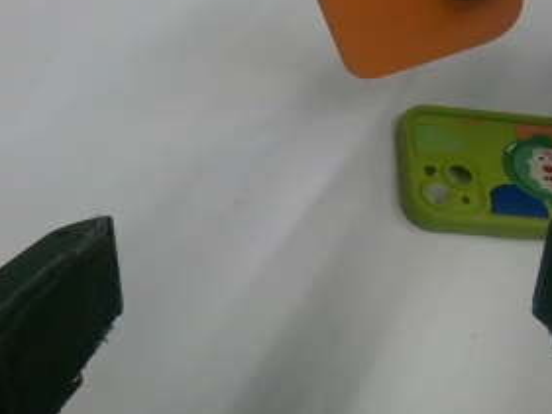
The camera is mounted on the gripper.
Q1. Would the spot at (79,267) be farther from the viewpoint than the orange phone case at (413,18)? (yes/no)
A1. No.

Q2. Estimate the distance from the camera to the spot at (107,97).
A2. 25.0 cm.

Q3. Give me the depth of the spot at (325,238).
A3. 20.9 cm.

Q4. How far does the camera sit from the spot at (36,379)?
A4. 6.3 cm.

